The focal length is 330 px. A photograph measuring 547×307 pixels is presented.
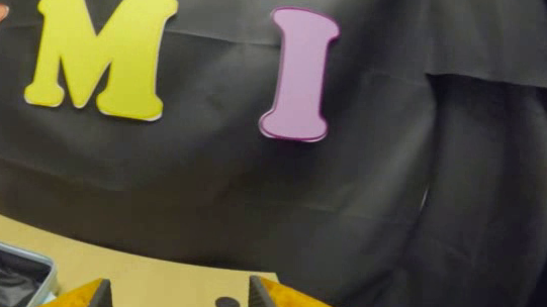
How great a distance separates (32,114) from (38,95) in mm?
61

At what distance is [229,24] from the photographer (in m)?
0.72

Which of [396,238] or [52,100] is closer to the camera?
[52,100]

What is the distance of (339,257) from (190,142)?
530 millimetres

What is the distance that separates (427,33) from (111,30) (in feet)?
2.85

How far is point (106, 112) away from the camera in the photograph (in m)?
0.68

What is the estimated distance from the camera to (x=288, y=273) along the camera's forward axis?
845 millimetres

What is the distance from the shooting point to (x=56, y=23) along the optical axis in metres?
0.61

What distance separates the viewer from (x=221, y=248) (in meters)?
0.79

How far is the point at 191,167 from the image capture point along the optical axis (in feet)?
2.40

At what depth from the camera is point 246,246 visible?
803 mm

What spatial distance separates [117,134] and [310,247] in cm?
58.1

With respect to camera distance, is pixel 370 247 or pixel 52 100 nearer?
pixel 52 100

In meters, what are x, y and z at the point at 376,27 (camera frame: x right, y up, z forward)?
(0.299, 0.370, 0.809)

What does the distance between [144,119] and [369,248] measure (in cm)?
71.9

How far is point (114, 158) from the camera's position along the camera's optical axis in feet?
2.27

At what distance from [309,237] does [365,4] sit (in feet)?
2.30

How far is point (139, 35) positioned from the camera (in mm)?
669

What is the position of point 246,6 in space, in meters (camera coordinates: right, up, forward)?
(-0.041, 0.393, 0.721)

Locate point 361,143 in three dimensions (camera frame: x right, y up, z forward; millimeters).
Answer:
(227, 29, 829)
